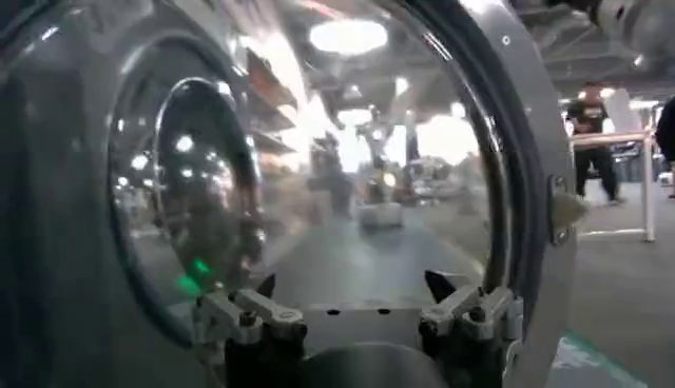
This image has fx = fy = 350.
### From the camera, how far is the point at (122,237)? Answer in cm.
43 centimetres

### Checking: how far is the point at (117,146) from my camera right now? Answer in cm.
42 centimetres

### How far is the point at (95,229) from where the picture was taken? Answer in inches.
15 inches

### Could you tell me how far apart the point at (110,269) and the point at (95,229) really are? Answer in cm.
5 centimetres

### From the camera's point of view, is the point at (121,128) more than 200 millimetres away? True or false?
true

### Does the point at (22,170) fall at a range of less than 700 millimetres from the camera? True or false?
true

